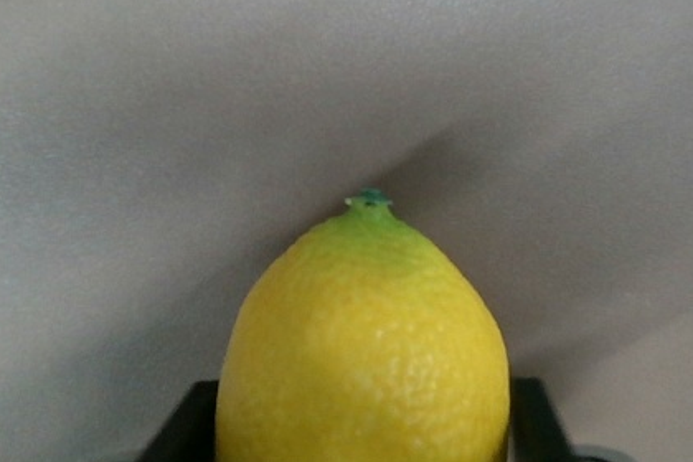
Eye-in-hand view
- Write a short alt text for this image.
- A yellow lemon with a green tip in front of a plain gray surface.
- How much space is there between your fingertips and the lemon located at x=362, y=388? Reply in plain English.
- The lemon located at x=362, y=388 sits 2.1 inches from the gripper's fingertips.
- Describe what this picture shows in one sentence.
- A yellow lemon with a green-tinted stem end sits between dark gripper parts at the bottom of the view, against a plain grayish surface with soft shadows.
